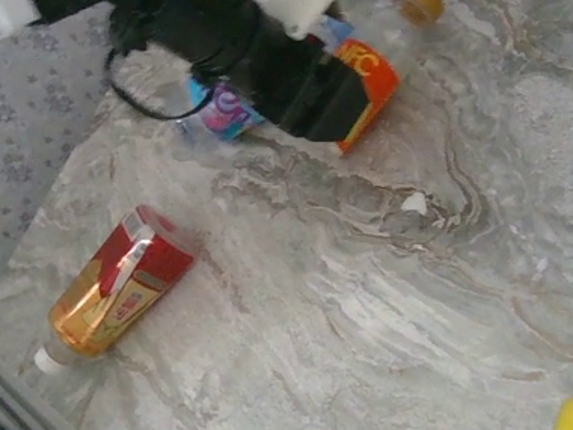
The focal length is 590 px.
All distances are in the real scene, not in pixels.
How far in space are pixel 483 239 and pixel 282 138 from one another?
22.9cm

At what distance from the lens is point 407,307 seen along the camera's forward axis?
1.370ft

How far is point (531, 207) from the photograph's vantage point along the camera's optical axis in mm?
401

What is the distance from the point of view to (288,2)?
39.0cm

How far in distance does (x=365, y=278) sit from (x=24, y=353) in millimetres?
417

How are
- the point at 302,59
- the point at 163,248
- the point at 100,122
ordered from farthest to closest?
1. the point at 100,122
2. the point at 163,248
3. the point at 302,59

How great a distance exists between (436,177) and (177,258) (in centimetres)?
23.7

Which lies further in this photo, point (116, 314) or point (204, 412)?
point (116, 314)

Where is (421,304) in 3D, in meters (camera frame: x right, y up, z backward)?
(0.093, -0.062, -0.413)

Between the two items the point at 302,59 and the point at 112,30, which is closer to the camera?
the point at 112,30

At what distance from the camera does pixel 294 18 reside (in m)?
0.385

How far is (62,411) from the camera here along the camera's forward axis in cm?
56.6

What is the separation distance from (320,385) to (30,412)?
344mm

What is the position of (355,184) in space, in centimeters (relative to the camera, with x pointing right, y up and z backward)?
(5.6, 2.5, -49.2)

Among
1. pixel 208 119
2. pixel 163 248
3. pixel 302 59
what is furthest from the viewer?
pixel 208 119

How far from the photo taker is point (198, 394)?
484mm

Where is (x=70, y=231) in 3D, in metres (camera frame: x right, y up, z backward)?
(-0.263, -0.020, -0.703)

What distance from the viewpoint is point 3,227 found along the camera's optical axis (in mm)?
798

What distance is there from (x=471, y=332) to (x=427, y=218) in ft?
0.307

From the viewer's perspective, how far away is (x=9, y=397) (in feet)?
2.053

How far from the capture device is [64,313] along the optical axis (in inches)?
20.78

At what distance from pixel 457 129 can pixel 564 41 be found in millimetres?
99

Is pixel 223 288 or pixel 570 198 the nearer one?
pixel 570 198
